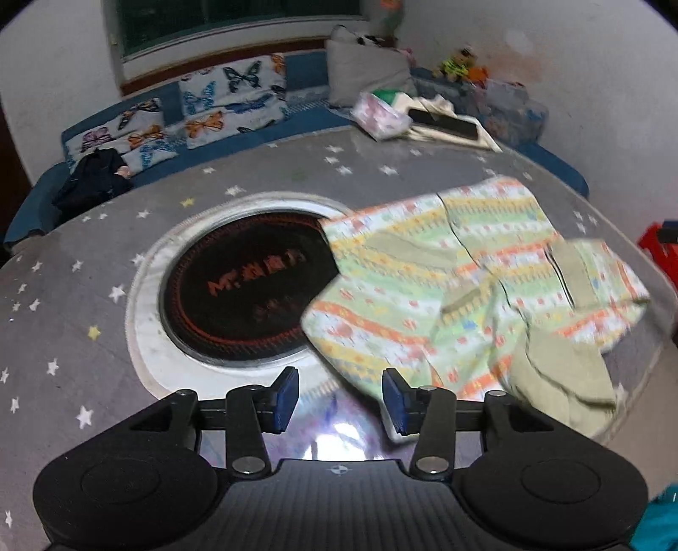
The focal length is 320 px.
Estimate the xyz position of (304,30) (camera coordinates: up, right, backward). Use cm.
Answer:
(211.9, -29.1, -180.3)

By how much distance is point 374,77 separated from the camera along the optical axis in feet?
5.268

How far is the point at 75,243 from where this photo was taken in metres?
0.393

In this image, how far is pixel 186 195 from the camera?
0.451m

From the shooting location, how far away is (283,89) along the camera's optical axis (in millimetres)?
1517

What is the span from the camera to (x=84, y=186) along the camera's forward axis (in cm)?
95.9

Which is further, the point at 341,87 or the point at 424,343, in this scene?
the point at 341,87

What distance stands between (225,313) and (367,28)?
9.679ft

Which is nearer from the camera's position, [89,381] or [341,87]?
[89,381]

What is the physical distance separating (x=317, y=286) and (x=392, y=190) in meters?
0.210

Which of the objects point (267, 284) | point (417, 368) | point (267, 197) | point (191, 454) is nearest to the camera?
point (191, 454)

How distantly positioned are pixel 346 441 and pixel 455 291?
0.169 meters

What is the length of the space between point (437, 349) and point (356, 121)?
54.6cm

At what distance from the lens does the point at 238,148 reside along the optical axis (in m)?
1.325

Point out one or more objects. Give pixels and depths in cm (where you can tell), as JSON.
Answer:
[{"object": "patterned garment", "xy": [428, 293], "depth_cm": 29.0}, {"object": "desk", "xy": [64, 322]}]

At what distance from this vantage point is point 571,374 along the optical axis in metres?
0.221

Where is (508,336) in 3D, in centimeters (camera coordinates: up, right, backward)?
(-3.4, 14.8, -24.9)

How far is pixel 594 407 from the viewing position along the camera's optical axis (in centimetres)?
20.6
